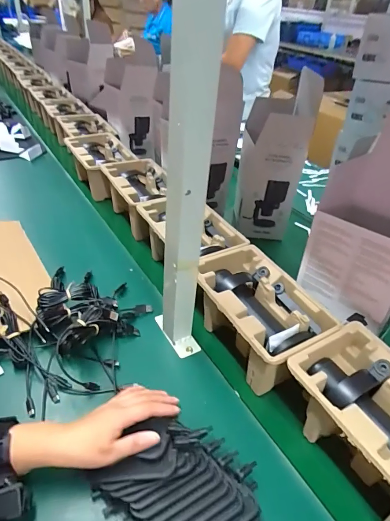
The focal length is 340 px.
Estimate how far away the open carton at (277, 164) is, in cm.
82.3
